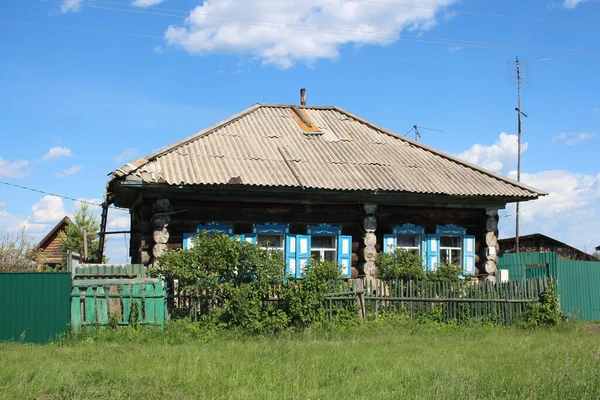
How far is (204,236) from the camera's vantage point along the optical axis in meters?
12.6

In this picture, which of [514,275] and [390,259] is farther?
[514,275]

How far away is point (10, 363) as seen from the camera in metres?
8.52

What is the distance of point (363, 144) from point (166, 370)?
11.5 m

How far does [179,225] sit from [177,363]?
256 inches

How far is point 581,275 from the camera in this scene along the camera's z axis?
58.9 ft

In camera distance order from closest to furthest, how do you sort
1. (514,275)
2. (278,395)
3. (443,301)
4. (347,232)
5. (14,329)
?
(278,395)
(14,329)
(443,301)
(347,232)
(514,275)

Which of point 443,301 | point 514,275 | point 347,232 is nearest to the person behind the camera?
point 443,301

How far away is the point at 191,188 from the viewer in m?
14.1

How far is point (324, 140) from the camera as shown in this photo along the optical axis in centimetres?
1816

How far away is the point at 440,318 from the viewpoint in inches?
534

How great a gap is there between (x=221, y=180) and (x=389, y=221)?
4.76m

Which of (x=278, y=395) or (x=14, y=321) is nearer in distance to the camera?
(x=278, y=395)

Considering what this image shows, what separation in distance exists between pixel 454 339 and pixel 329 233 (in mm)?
5077

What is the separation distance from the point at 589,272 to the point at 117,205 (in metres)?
13.8

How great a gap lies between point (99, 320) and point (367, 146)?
9.58 meters

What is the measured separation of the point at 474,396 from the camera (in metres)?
6.88

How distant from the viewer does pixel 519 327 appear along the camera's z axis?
534 inches

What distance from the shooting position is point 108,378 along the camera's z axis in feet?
24.9

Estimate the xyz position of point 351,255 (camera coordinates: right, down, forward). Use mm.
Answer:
(1296, 1397, 16047)

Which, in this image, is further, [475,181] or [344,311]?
[475,181]

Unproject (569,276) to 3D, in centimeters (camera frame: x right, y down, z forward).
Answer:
(750, 213, 1775)

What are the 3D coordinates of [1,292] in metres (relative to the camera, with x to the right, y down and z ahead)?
(-5.17, 1.60, 11.05)
